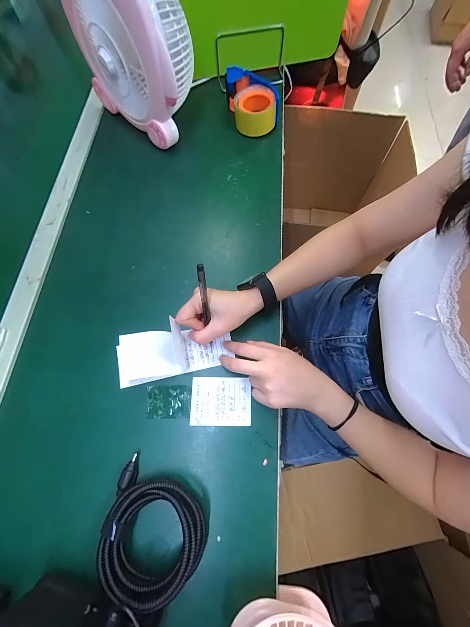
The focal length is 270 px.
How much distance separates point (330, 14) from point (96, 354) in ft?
2.558

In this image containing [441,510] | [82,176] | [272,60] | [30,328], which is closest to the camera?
[441,510]

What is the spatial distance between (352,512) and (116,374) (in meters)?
0.666

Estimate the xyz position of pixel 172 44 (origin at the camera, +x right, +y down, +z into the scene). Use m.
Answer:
(-0.097, -0.417, 0.412)

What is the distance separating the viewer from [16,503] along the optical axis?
13.36 inches

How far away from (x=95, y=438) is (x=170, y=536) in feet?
0.521

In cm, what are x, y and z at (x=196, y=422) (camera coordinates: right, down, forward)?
(-5.3, 15.1, 36.9)

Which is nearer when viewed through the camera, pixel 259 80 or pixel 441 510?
pixel 441 510

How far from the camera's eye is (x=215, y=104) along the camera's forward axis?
0.562 m

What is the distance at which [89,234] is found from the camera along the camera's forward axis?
0.476 metres

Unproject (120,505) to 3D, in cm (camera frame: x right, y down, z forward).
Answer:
(-13.5, 22.7, 31.3)

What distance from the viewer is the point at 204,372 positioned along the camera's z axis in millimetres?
394

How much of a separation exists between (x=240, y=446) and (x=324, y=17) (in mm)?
804

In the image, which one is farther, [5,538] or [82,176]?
[82,176]

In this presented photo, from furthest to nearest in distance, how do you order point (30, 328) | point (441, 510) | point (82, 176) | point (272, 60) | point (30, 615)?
1. point (272, 60)
2. point (82, 176)
3. point (30, 328)
4. point (441, 510)
5. point (30, 615)

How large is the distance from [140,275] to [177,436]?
26.1cm

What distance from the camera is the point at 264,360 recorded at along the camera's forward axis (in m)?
0.352

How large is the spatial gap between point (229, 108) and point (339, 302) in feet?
1.553

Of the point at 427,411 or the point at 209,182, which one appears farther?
the point at 209,182

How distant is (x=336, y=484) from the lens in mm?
664

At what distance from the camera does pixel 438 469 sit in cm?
33.3

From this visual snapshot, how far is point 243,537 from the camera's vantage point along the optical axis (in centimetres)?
32.6

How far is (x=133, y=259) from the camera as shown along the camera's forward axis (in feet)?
1.509
